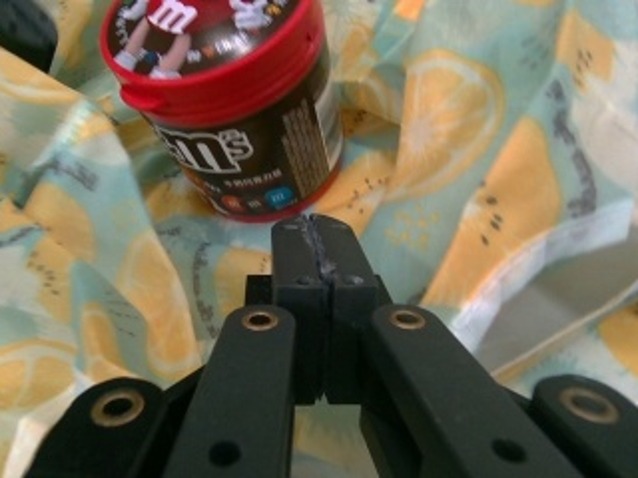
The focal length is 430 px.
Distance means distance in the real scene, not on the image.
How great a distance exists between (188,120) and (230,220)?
0.06m

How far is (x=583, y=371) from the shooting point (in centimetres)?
12.8

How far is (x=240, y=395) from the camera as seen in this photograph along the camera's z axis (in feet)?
0.18

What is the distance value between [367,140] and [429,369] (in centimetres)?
12.9

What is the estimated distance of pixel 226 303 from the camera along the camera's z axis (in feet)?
0.46

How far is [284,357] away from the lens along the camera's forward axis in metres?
0.06

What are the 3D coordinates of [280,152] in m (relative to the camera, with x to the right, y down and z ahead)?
(-0.012, -0.027, 0.135)

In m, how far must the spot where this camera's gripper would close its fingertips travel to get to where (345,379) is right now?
0.04

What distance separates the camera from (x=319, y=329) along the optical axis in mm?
79

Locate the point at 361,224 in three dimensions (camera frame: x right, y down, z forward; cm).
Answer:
(1.5, -0.5, 15.6)

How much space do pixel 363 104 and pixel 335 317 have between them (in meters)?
0.12

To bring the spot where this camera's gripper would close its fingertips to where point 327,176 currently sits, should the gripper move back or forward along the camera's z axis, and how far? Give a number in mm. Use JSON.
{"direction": "forward", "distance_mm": 50}

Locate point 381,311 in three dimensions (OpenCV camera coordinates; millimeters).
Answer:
(10, 12, 74)

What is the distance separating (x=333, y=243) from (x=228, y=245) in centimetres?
7.7

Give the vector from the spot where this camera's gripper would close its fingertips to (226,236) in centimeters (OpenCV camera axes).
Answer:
(-3.5, -0.8, 5.2)

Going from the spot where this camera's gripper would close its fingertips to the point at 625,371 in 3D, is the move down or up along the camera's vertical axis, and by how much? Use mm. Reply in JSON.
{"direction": "down", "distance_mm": 30}

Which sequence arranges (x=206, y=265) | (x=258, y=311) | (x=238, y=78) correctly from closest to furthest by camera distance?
(x=258, y=311)
(x=238, y=78)
(x=206, y=265)

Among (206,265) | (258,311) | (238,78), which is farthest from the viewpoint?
(206,265)

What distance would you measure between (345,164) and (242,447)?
5.39 inches

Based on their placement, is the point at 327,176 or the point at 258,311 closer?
the point at 258,311

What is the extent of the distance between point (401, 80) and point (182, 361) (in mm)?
120

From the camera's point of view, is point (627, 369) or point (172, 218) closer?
point (627, 369)

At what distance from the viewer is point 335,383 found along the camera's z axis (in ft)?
0.26

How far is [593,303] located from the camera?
0.13 m

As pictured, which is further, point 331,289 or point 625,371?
point 625,371

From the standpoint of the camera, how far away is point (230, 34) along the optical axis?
0.11 m

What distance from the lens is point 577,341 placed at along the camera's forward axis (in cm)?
13.1
